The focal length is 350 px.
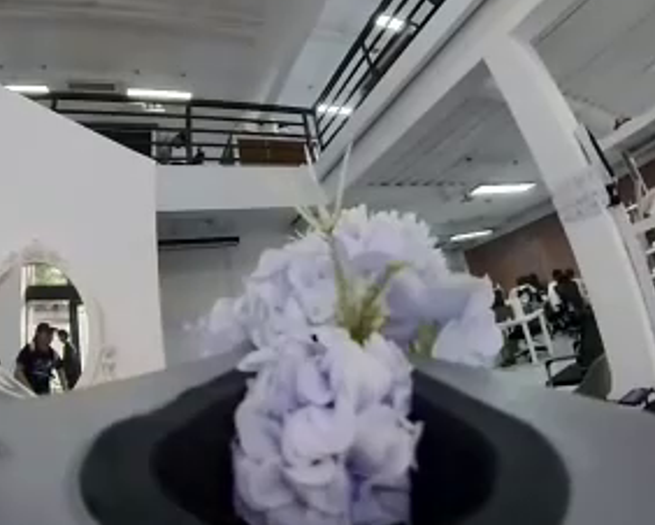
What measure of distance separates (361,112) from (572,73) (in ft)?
6.372

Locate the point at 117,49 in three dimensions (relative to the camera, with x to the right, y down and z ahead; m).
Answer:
(-3.812, -3.603, 4.930)

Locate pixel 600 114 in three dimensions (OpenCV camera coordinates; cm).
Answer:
(303.7, -146.7, 307.1)

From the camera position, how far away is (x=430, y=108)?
2197mm

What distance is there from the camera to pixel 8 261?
1173mm

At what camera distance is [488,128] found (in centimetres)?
313.4

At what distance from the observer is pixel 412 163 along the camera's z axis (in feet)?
11.671

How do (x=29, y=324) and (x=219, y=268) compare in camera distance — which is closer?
(x=29, y=324)

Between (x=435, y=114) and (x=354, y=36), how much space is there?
4579 mm

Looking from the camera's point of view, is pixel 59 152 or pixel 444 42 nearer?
pixel 59 152

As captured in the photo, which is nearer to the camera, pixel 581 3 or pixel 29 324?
pixel 29 324

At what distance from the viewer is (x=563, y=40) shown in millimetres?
2002

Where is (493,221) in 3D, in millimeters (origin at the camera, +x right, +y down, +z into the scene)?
(2878, -622, 5779)

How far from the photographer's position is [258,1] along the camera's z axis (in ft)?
15.510

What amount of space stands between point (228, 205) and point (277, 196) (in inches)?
20.99

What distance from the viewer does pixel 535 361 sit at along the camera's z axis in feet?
15.653

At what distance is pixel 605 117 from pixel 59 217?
489.7cm

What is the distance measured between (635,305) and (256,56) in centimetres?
644.9

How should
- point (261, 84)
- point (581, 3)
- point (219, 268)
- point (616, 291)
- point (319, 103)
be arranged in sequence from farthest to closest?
1. point (261, 84)
2. point (219, 268)
3. point (319, 103)
4. point (581, 3)
5. point (616, 291)

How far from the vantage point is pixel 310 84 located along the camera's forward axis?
22.314 feet

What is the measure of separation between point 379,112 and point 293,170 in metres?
1.396

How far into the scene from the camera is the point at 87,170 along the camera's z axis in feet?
4.656

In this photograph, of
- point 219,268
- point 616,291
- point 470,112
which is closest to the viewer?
point 616,291
